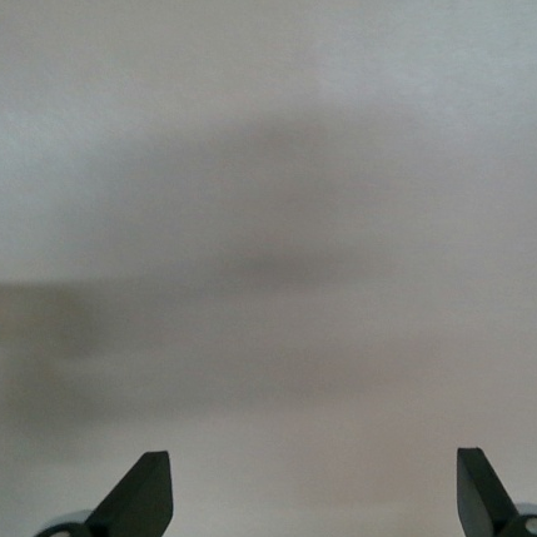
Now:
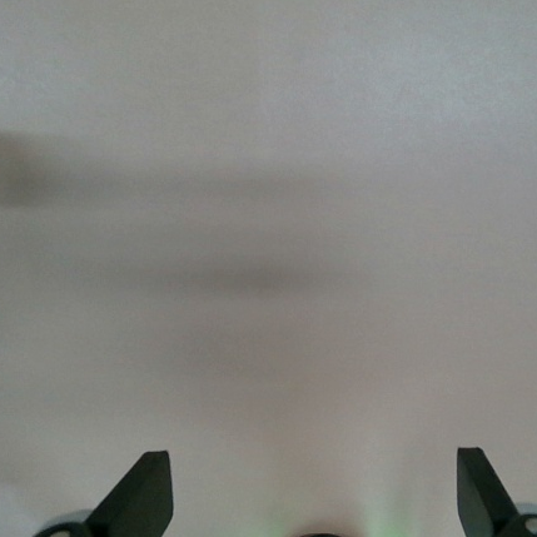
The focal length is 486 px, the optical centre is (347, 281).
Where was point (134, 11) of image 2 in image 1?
[172, 127]
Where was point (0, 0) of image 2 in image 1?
[24, 144]
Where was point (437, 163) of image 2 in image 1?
out of view
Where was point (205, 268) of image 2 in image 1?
[296, 395]
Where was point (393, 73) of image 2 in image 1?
[498, 143]
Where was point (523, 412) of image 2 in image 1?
out of view
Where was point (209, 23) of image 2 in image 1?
[262, 123]
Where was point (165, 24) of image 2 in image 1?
[210, 134]
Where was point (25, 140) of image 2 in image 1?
[76, 288]
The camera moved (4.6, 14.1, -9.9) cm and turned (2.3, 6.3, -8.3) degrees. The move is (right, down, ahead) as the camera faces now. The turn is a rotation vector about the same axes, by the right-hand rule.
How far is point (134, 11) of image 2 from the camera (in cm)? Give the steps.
Match in image 1: (172, 127)
Lens distortion: small
Corrected for the turn = (172, 127) rotated by (-2.3, -6.3, 8.3) degrees = (136, 114)
Shift in y = 114 - 11 = 103 px
Pixels from centre = 114 - 281 = -167 px
Depth = (focal length * move down - pixels from centre * move ahead) / shift = (486 * 14.1 - (-167) * (-9.9)) / 103 = (6852.6 - 1653.3) / 103 = 5199.3 / 103 = 50.5 cm
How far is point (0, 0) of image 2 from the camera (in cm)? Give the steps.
Match in image 1: (24, 144)
Lens distortion: small
Corrected for the turn = (24, 144) rotated by (-2.3, -6.3, 8.3) degrees = (-30, 102)
Shift in y = 102 - 0 = 102 px
Pixels from centre = 102 - 281 = -179 px
Depth = (focal length * move down - pixels from centre * move ahead) / shift = (486 * 14.1 - (-179) * (-9.9)) / 102 = (6852.6 - 1772.1) / 102 = 5080.5 / 102 = 49.8 cm
